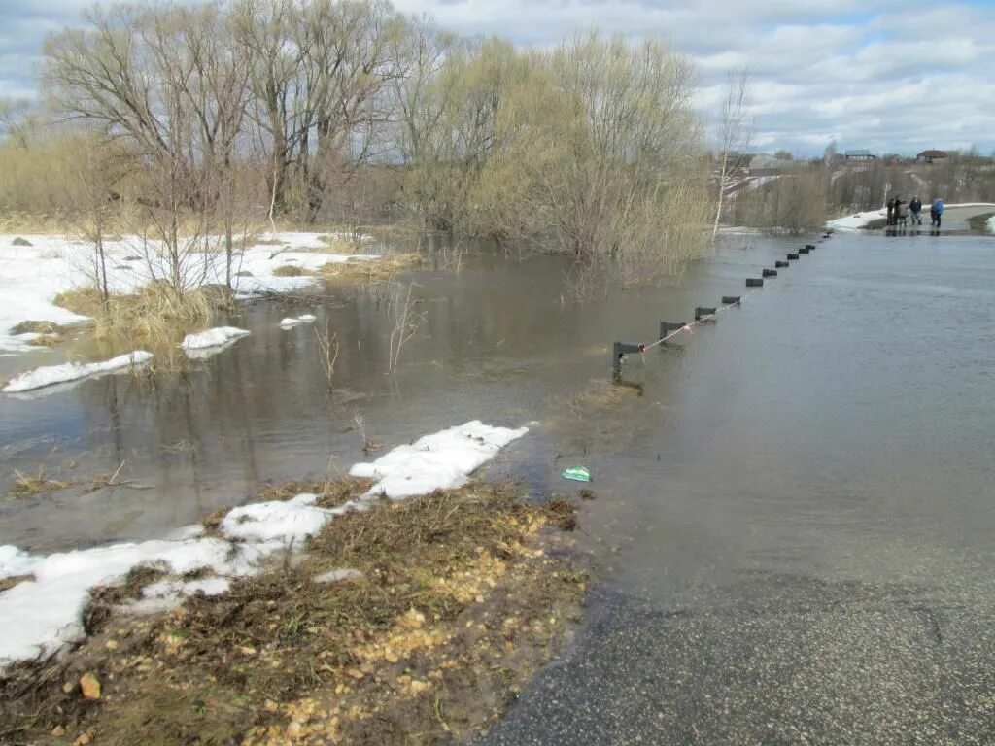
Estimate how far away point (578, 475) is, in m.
5.453
